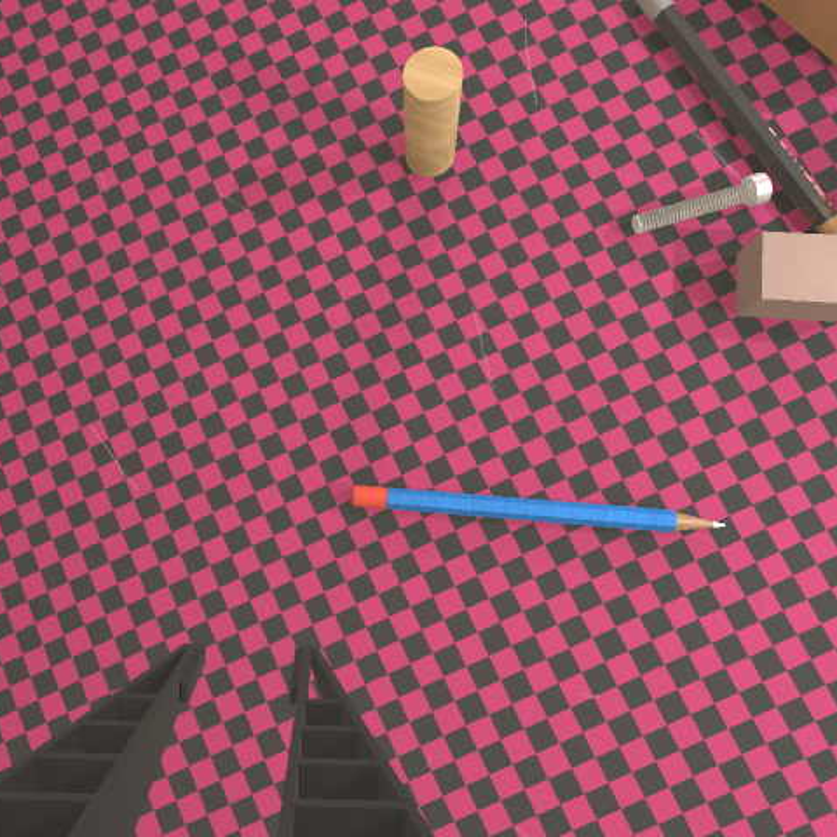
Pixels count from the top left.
Is the pencil @ (x=527, y=510) leftwards compared to the claw? -> no
Give the horizontal offset in the image from the fingertips to the block @ (x=804, y=276). -> right 19.7 cm
Along the gripper's forward direction, how far do the fingertips have left to the pencil @ (x=743, y=117)? -> ~14.8 cm
How far forward must the end effector still travel before its fingertips come level with the block @ (x=804, y=276)? -> ~11.6 cm
Which way must you shift to be aligned with the cylinder: left or right? -> right
lateral offset of the pencil @ (x=743, y=117) from the gripper fingers? -> right 18.9 cm
Find the gripper-frame vertical offset from the pointing axis to the pencil @ (x=743, y=117). -> up 16.6 cm
